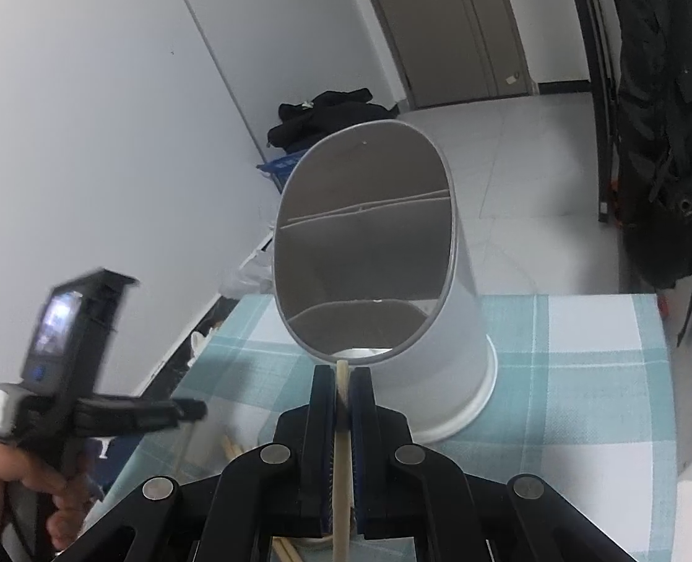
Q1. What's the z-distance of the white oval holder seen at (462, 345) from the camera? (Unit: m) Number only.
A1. 0.198

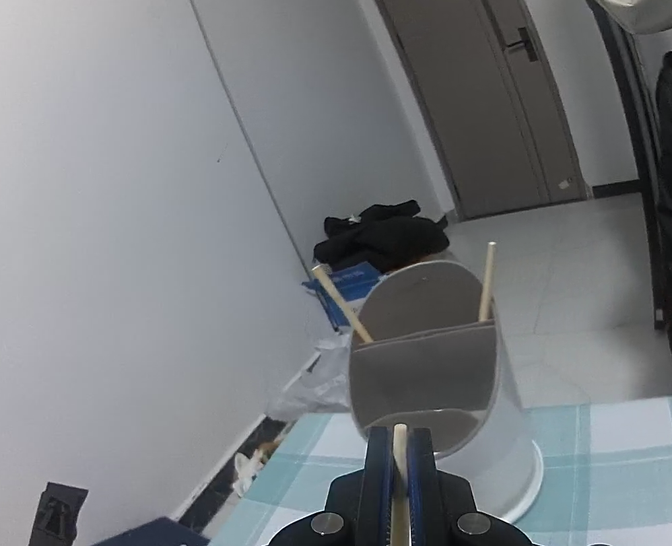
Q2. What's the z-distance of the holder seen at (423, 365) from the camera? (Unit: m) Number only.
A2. 0.275

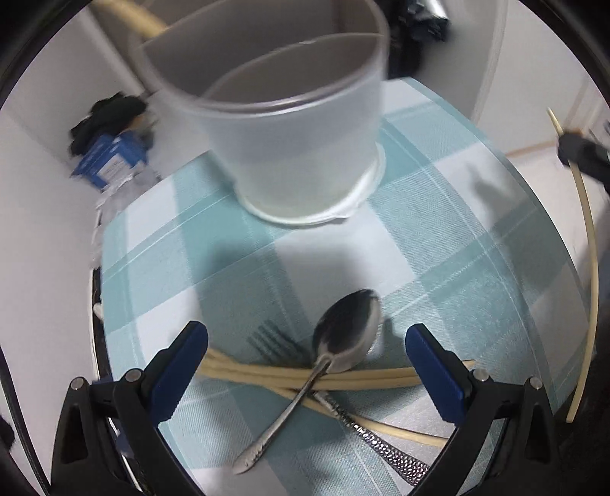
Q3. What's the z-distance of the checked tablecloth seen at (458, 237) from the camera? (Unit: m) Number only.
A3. 0.168

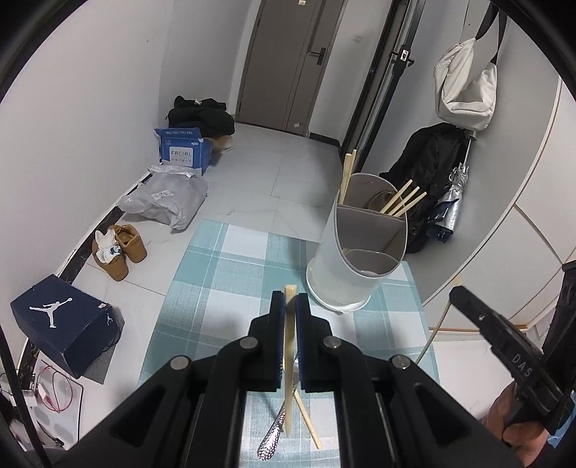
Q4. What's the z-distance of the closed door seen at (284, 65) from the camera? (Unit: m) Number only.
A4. 1.778

